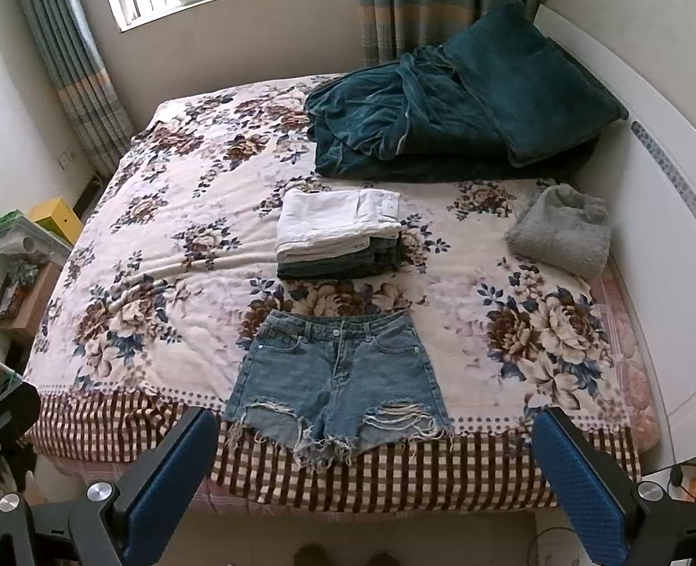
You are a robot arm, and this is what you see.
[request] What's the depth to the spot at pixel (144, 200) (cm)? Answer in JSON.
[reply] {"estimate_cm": 125.0}
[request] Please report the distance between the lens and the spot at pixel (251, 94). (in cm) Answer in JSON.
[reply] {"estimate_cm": 159.7}
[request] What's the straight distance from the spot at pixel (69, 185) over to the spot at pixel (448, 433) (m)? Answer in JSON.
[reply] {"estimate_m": 2.591}
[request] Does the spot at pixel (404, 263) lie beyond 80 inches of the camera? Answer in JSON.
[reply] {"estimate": false}
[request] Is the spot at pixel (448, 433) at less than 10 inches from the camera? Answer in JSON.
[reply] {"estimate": false}
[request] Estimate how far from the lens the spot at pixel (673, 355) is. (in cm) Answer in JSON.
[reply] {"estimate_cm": 66.3}
